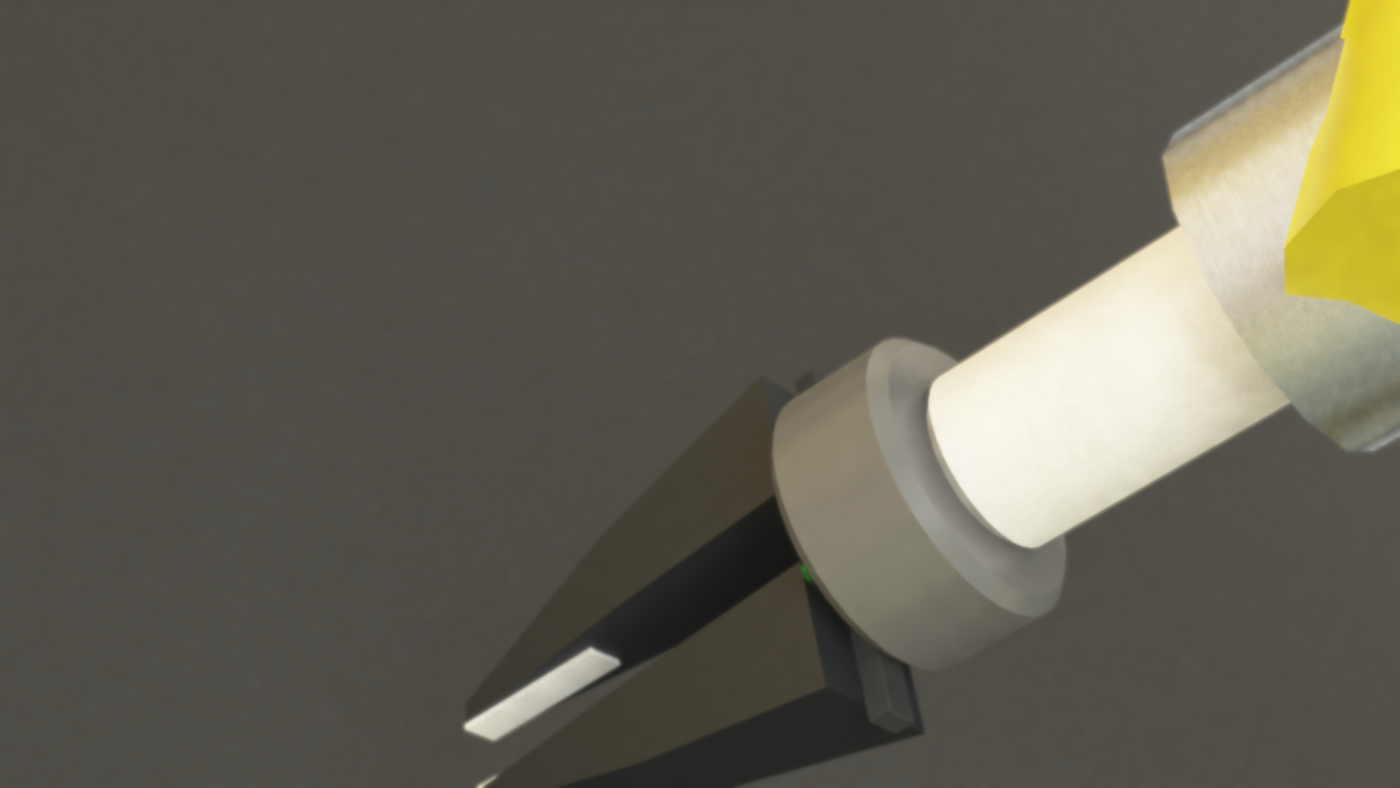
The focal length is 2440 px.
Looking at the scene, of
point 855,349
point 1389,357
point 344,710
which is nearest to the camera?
point 1389,357

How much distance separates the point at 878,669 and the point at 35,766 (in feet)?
1.058

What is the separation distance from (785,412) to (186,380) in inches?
12.77

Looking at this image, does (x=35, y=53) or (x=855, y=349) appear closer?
(x=855, y=349)

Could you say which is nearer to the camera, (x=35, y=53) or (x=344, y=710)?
(x=344, y=710)

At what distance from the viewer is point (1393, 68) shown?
41.5 cm

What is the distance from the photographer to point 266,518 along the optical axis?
757 millimetres

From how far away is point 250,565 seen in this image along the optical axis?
74.9 cm

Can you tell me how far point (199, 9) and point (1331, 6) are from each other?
39.5 centimetres

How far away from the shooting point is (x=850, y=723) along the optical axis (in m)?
0.508

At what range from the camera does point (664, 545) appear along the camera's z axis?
0.543 m

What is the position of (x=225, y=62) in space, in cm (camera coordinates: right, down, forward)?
(-16.4, -11.4, 84.2)

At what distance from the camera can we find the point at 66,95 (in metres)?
0.836

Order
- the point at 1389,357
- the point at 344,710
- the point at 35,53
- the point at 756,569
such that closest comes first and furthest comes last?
the point at 1389,357, the point at 756,569, the point at 344,710, the point at 35,53

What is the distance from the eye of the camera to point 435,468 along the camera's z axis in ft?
2.509

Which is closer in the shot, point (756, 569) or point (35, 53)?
point (756, 569)

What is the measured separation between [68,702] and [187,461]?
3.36 inches

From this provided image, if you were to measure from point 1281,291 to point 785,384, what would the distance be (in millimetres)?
348

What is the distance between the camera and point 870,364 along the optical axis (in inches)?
19.69

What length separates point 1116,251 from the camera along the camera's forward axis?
31.54 inches

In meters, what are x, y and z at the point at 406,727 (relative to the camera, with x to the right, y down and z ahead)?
(-0.087, 0.099, 0.723)

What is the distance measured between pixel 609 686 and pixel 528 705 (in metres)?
0.155

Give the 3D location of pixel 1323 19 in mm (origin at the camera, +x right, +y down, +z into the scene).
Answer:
(216, -130, 846)
